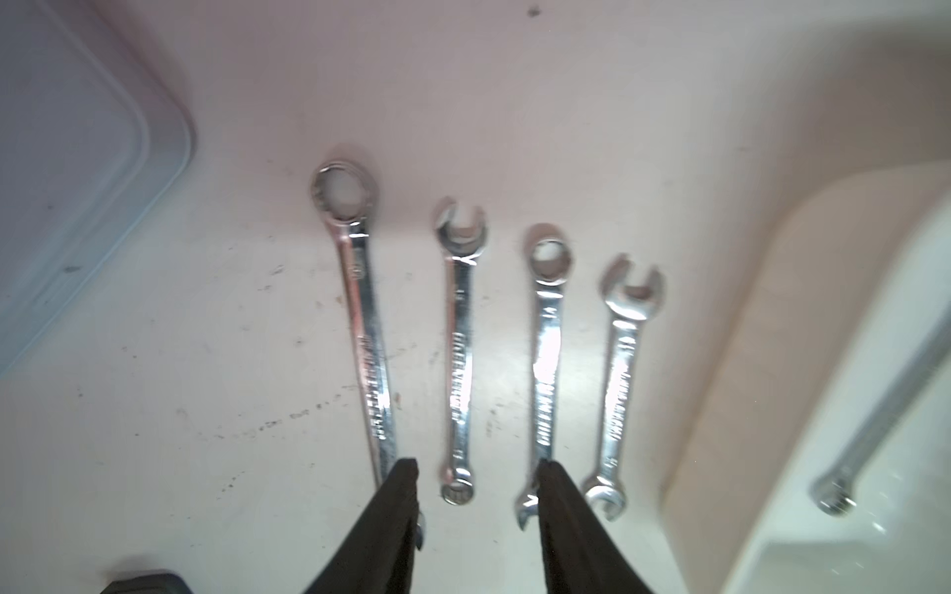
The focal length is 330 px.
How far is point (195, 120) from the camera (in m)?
0.16
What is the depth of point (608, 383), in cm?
18.8
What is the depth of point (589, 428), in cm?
19.6
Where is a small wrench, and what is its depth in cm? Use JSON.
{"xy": [632, 302], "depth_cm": 17.6}
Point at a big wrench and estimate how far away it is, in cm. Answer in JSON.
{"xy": [550, 279], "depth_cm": 17.4}
